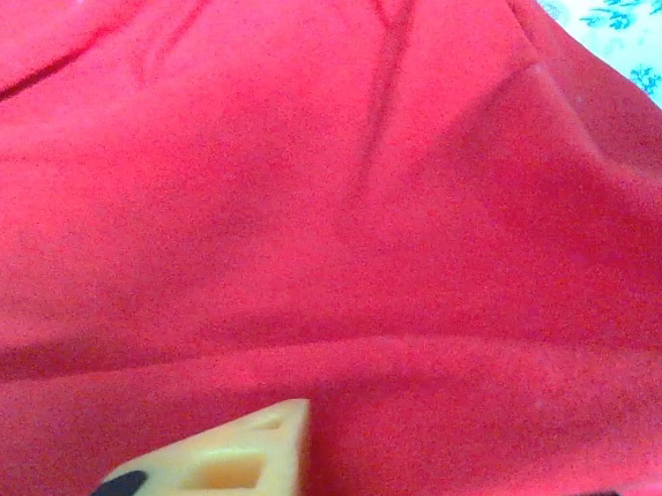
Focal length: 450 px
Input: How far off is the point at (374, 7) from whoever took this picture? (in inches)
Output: 10
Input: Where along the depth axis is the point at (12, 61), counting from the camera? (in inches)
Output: 9
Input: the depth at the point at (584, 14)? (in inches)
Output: 10
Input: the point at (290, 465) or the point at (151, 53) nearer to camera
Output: point at (290, 465)
